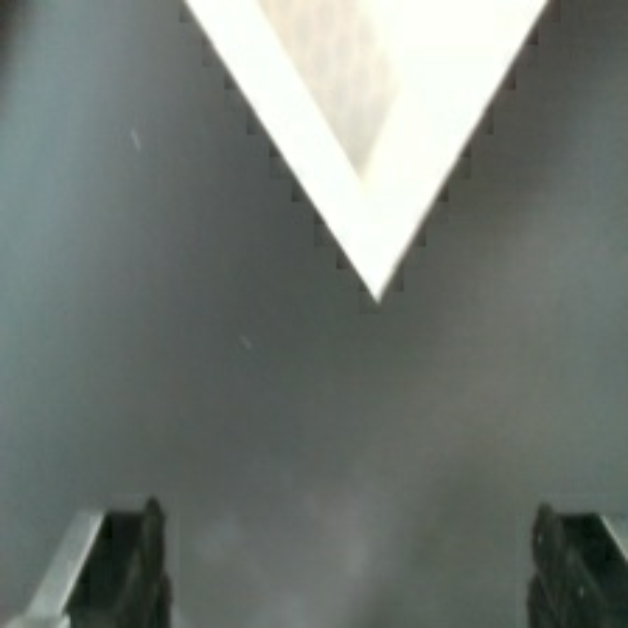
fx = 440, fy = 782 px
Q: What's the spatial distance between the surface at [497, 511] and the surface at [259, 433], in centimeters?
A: 8.7 cm
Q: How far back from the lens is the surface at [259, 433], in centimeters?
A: 15.3 cm
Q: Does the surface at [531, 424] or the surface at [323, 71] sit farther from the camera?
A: the surface at [531, 424]
